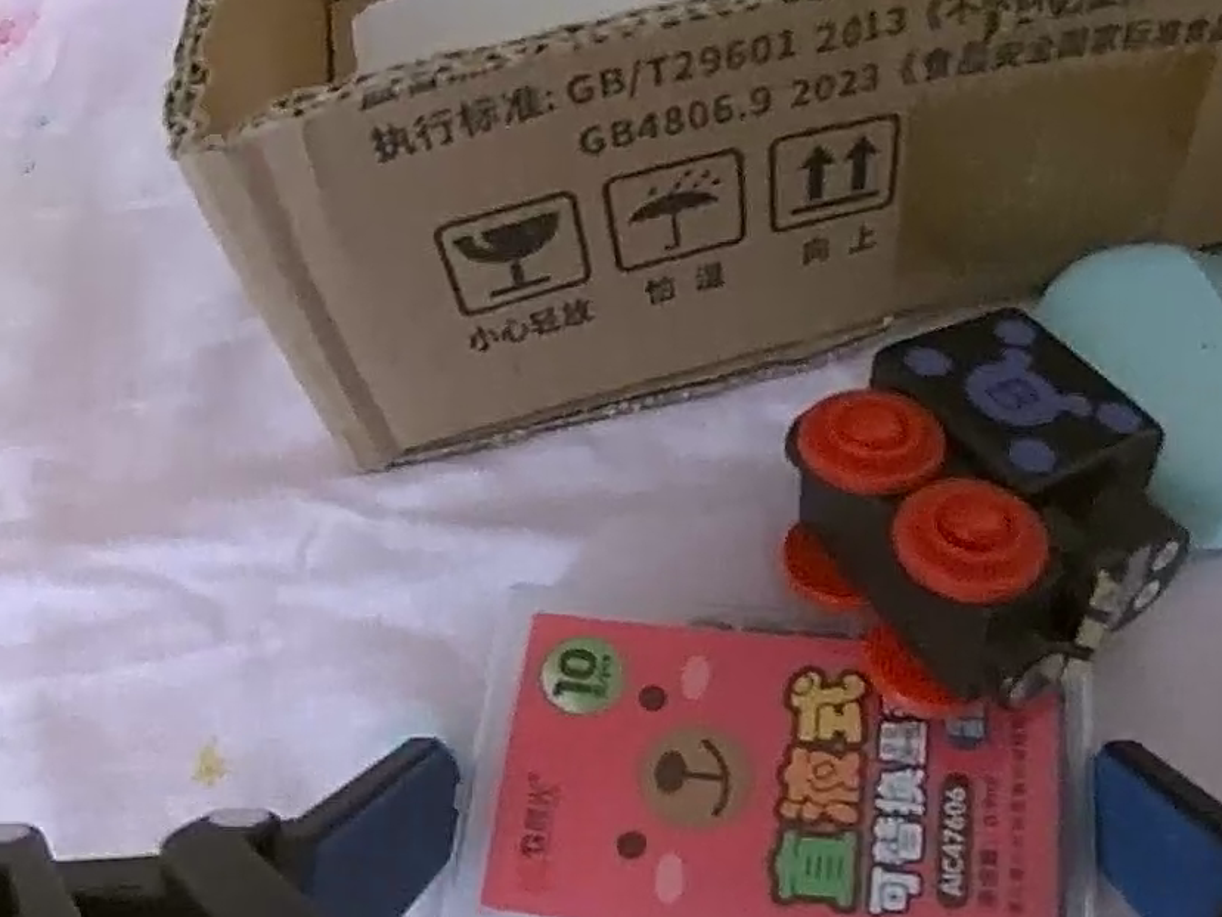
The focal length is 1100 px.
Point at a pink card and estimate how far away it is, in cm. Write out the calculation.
Position in the image: (726, 786)
Opposite edges: (502, 766), (1059, 813)
Span in the image = √((1059 - 502)² + (813 - 766)²) = 559 px
Actual span ≈ 7.6 cm
Distance from the camera = focal length × actual span / span in the image = 1100 × 7.6 / 559 = 15.0 cm
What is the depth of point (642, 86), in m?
0.131
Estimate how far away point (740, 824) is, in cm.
14.0
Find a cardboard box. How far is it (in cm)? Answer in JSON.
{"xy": [1029, 73], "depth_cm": 14.9}
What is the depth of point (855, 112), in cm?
14.6
